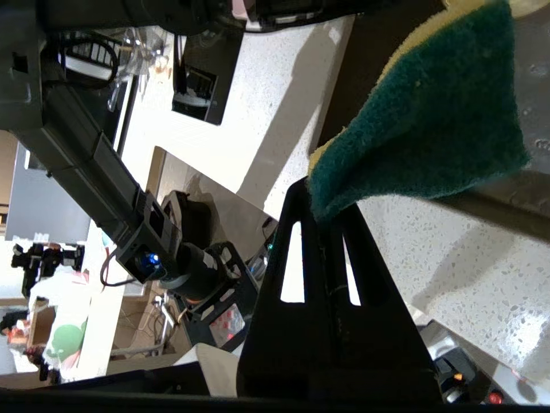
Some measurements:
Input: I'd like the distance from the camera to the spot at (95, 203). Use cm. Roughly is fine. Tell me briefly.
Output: 47 cm, roughly.
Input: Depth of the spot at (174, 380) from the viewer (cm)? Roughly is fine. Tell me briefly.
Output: 29 cm from the camera.
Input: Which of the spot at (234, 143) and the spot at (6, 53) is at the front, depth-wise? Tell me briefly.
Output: Going with the spot at (6, 53).
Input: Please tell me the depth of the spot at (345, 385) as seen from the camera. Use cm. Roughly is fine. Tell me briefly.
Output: 6 cm or so.
